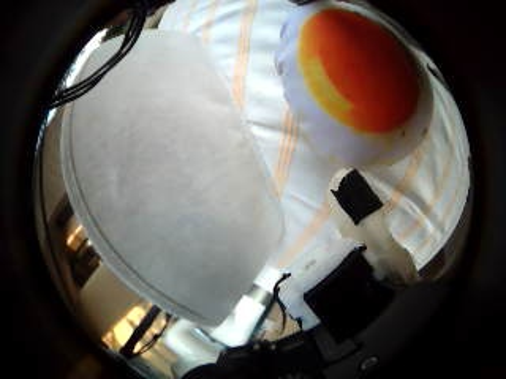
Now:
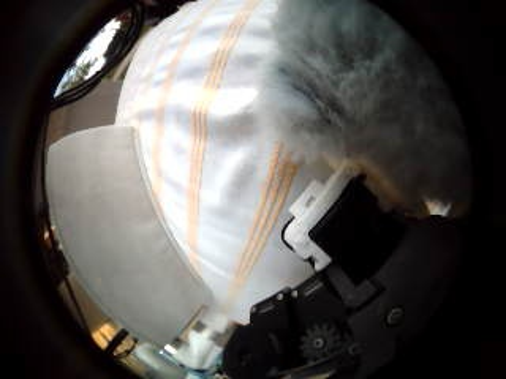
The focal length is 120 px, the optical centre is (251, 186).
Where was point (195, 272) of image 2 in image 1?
[275, 186]
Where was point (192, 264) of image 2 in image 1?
[275, 169]
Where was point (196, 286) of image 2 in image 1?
[275, 209]
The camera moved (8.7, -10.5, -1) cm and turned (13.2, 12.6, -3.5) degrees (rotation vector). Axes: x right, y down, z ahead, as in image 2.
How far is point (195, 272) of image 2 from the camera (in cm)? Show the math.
Same point in image 1: (275, 186)
Lens distortion: too large to triangulate
Estimated depth ≈ 15.7 cm
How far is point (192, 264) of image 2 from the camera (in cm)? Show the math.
Same point in image 1: (275, 169)
Lens distortion: too large to triangulate
Estimated depth ≈ 14.9 cm
